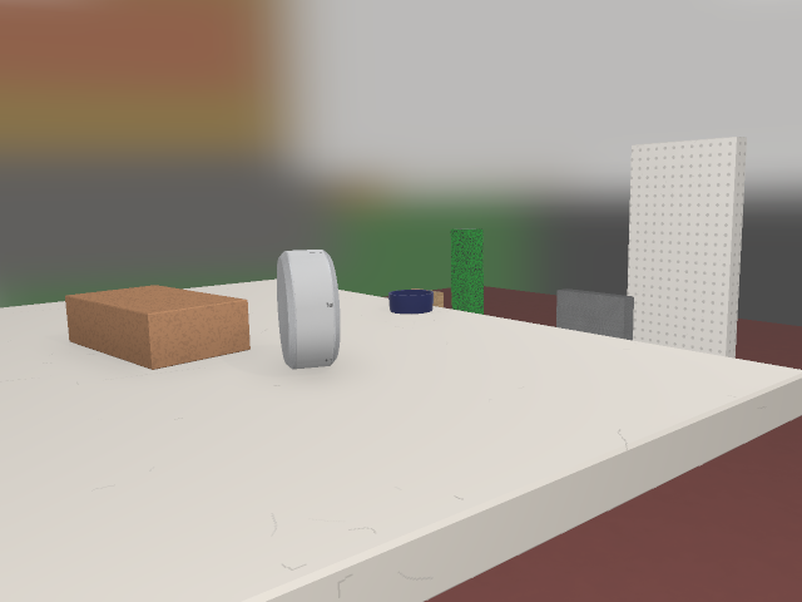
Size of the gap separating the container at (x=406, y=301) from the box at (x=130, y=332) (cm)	19
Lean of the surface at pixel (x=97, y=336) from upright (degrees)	0
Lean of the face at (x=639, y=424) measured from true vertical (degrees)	90
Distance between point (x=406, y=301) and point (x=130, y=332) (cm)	28
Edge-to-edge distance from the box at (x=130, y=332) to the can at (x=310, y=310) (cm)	4
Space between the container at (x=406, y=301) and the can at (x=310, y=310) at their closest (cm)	18
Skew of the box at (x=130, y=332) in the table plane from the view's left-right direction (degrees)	44
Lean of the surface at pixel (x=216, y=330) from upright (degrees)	0
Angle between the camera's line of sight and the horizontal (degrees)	9
